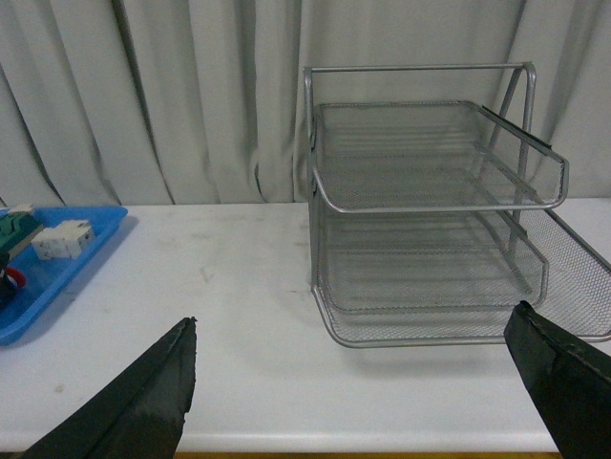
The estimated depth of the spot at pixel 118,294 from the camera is 524 mm.
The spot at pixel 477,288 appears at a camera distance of 503 mm.
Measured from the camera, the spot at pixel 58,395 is 389 mm away.
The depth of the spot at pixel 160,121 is 636 mm.
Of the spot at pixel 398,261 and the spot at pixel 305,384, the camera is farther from the spot at pixel 398,261.
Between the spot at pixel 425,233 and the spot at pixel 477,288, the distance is 145 mm.
